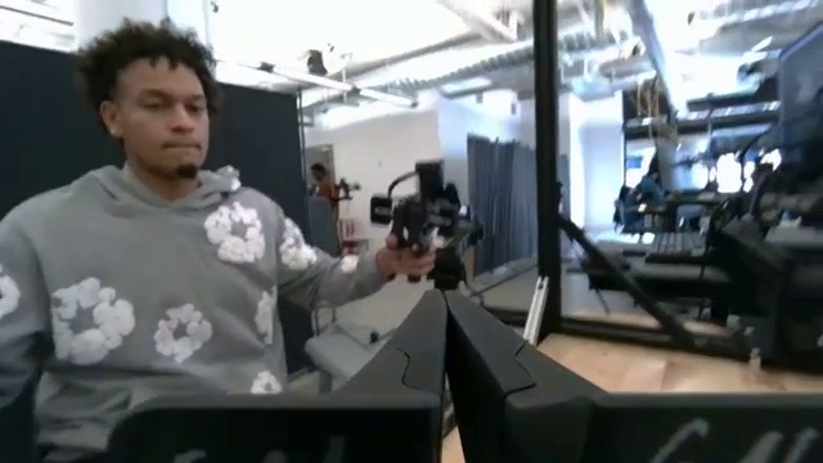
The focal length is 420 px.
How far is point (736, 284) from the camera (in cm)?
81.8
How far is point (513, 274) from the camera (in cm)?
377.6
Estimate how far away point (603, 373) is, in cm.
61.9
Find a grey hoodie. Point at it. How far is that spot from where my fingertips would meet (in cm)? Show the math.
Where the fingertips would meet: pixel (448, 305), depth ~ 10.9 cm
Grey hoodie: pixel (144, 278), depth ~ 69.6 cm
Ahead = object depth - fingertip depth = 69.6 - 10.9 = 58.7 cm
Right of the fingertips ~ -45.3 cm
Down from the fingertips ~ 5.5 cm
Straight-line distance = sqrt(ahead**2 + right**2 + down**2) = sqrt(58.7**2 + (-45.3)**2 + 5.5**2) = 74.4 cm
